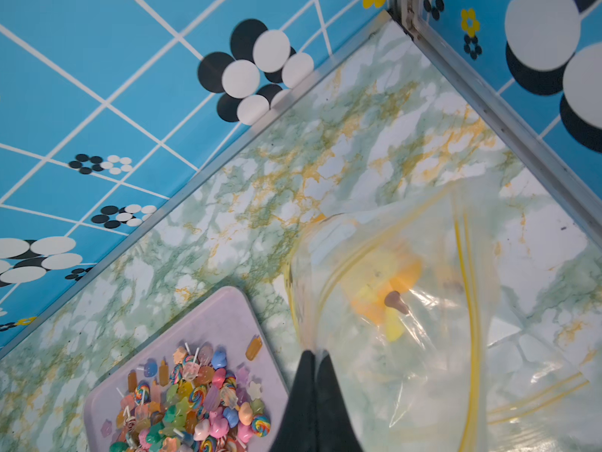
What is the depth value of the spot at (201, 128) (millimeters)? 406
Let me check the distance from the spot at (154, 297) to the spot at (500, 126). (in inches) 21.9
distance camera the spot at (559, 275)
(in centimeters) 24.8
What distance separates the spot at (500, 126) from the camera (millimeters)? 300
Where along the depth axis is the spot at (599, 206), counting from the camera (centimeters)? 26.9
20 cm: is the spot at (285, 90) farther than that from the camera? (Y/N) Y
